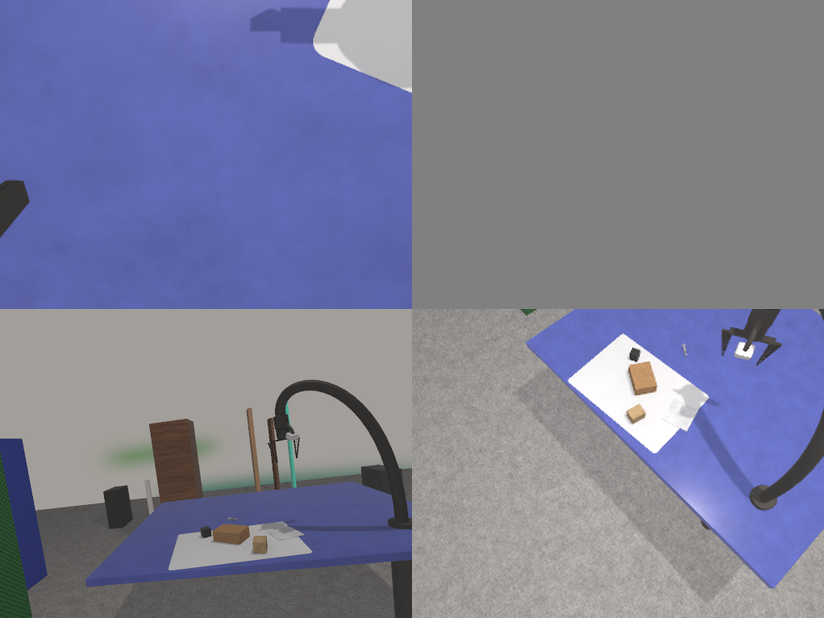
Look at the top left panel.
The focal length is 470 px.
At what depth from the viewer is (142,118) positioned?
433mm

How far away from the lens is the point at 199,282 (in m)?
0.517

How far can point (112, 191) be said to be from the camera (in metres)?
0.479

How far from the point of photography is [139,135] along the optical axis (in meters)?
0.442

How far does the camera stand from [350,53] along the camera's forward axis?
0.365 m
